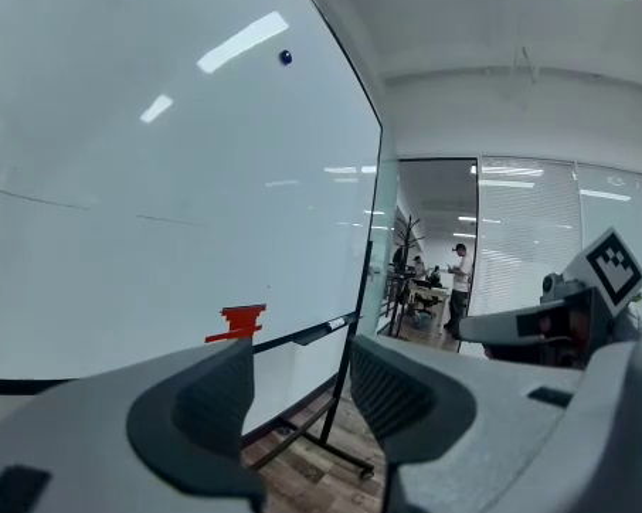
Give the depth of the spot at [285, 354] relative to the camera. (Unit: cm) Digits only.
105.2
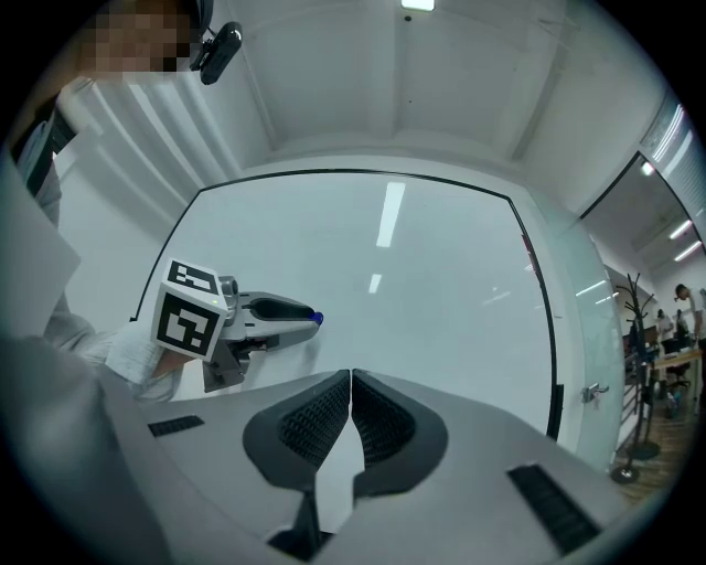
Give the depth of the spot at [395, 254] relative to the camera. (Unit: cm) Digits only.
33.6
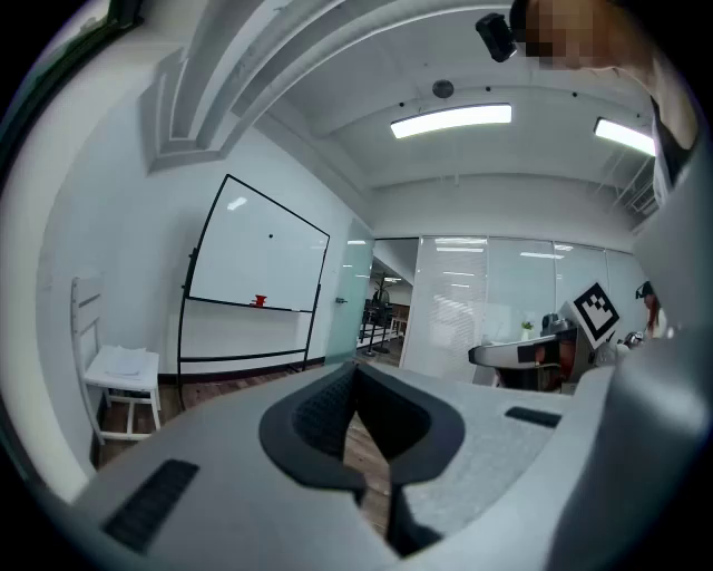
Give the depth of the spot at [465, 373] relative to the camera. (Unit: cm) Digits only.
205.9
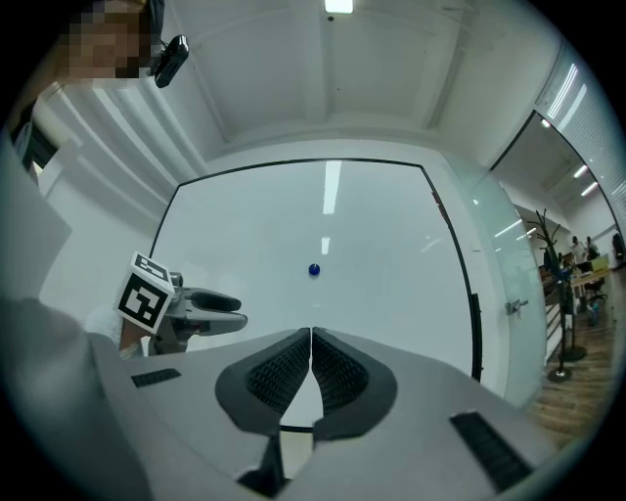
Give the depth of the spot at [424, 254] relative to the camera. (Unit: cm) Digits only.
38.8
